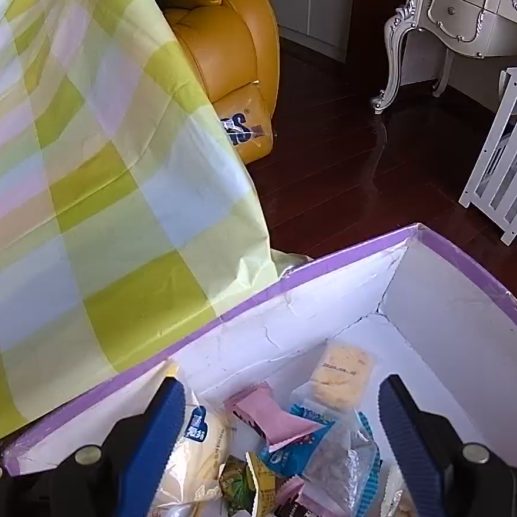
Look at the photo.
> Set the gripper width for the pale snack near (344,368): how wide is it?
Around 3.8 cm.
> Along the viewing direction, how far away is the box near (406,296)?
Around 27.4 cm.
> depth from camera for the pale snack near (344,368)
Around 26.1 cm.
